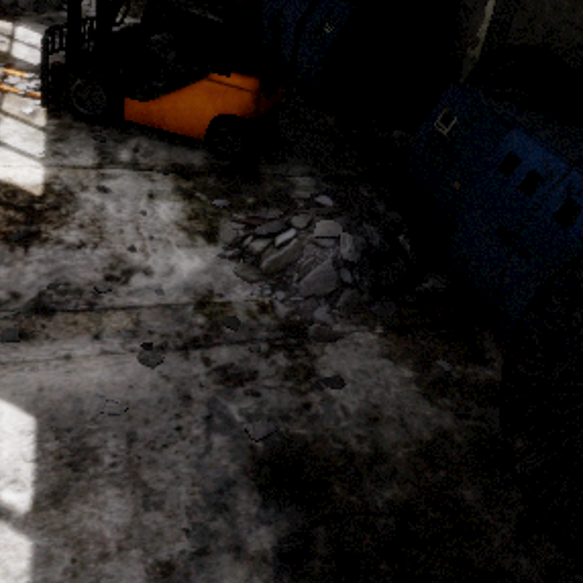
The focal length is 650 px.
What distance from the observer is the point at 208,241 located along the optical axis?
709 cm

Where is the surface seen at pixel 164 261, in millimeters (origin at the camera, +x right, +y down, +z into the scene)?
(-1160, -332, 6667)

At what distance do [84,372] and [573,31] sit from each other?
11840 millimetres

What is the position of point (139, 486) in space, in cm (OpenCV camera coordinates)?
(-89, 118, 458)

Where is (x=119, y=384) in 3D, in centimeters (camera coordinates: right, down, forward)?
(-120, 63, 528)

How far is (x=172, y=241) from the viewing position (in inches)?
275

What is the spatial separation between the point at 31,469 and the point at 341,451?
1.97m

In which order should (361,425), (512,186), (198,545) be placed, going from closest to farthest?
(198,545)
(361,425)
(512,186)

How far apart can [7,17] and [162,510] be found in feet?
35.4

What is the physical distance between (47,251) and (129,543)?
10.4 ft

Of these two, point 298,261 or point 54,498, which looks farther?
point 298,261

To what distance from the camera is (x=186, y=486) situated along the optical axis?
4.62 metres

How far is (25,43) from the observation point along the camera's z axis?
441 inches

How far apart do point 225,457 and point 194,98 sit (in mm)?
5178

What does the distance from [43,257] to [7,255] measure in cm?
28

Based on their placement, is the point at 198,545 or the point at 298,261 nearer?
the point at 198,545

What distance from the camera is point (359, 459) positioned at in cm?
494

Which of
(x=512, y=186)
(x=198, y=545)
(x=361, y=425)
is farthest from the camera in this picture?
(x=512, y=186)

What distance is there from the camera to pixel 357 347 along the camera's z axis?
5.99m

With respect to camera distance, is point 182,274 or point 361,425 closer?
point 361,425

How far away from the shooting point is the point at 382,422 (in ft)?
17.3

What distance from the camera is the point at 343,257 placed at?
261 inches

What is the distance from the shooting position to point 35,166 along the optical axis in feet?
25.8
